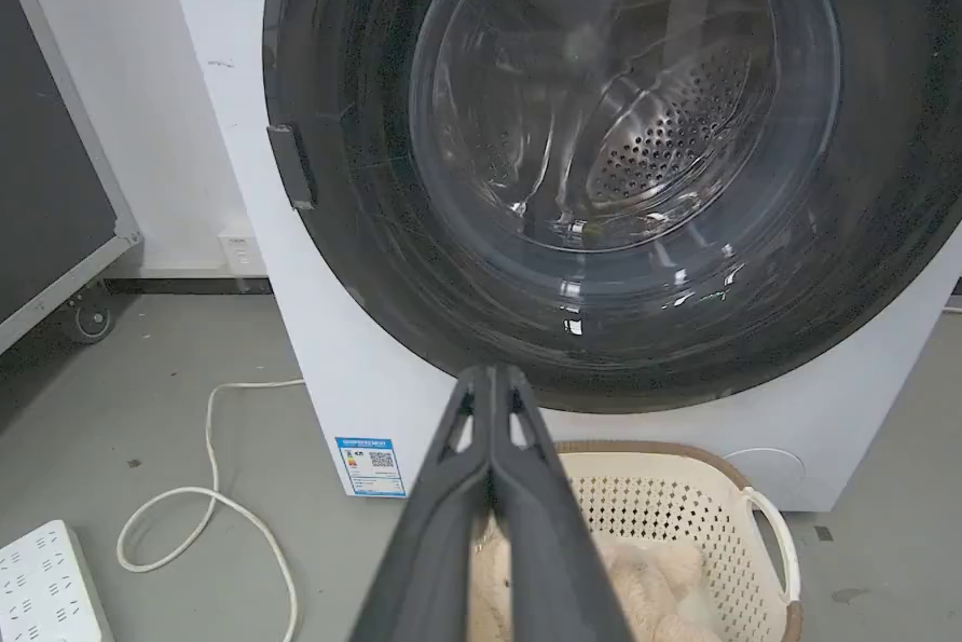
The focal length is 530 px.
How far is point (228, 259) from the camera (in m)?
1.13
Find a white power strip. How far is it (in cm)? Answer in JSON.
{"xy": [57, 636], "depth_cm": 56.5}
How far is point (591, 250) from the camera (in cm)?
49.1
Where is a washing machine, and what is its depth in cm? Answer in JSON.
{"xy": [632, 185], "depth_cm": 45.3}
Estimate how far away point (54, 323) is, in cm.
104.9
